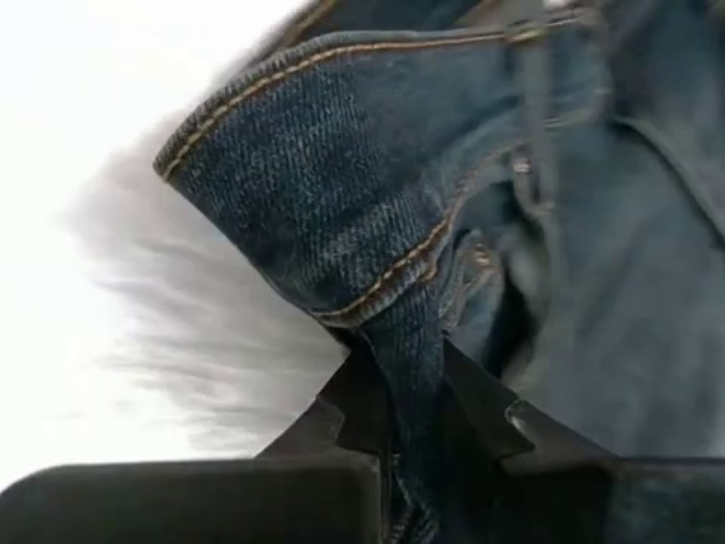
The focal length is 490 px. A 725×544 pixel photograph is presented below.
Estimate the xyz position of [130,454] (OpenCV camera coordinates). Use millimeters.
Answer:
(-66, 52, 138)

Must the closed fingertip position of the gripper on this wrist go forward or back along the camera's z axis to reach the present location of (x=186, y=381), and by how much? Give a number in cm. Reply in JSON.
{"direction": "forward", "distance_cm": 3.3}

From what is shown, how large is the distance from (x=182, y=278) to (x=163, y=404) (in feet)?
0.123

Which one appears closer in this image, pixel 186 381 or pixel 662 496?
pixel 662 496

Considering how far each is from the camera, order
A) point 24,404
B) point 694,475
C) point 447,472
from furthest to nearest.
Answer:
point 24,404
point 447,472
point 694,475

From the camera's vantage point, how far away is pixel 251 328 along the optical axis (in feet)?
0.490

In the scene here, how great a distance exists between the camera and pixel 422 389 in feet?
0.290

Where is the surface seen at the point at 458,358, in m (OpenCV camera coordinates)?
(0.018, 0.016, 0.091)

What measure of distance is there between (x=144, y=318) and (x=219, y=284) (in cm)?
2.2

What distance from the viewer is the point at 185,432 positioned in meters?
0.146

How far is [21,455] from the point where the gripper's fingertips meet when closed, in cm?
10.0

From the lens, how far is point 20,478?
12.2 centimetres

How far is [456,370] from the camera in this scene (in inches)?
3.36

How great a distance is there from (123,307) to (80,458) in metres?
0.043

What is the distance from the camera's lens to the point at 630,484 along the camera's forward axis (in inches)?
1.36

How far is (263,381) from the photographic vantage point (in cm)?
15.8

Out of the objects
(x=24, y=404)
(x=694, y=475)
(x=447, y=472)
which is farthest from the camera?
(x=24, y=404)

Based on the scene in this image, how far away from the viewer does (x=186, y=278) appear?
0.135 m

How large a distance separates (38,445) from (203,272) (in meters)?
0.060

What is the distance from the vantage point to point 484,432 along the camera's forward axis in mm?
64

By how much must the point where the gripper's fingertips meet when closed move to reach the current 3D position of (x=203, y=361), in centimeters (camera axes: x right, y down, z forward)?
(-5.7, 0.7, 3.5)

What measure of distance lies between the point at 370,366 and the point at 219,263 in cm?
6.8

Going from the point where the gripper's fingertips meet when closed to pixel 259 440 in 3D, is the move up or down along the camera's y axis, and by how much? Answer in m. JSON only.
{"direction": "down", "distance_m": 0.036}

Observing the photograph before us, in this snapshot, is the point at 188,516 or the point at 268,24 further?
the point at 268,24

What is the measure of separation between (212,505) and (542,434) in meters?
0.044

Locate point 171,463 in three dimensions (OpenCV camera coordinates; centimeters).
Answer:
(-1.4, 1.4, 3.6)

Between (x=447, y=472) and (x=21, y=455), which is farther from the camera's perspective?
(x=21, y=455)
